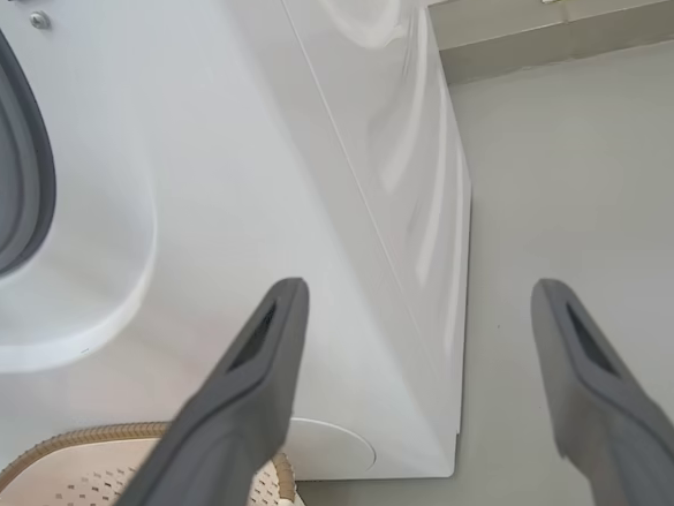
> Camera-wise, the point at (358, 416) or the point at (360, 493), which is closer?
The point at (358, 416)
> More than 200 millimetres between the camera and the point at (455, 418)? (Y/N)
Y
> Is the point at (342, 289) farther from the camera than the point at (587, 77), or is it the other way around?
The point at (587, 77)
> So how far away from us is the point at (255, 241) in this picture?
303 millimetres
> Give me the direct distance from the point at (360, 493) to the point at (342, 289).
264 millimetres
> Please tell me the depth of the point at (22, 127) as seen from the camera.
299 millimetres
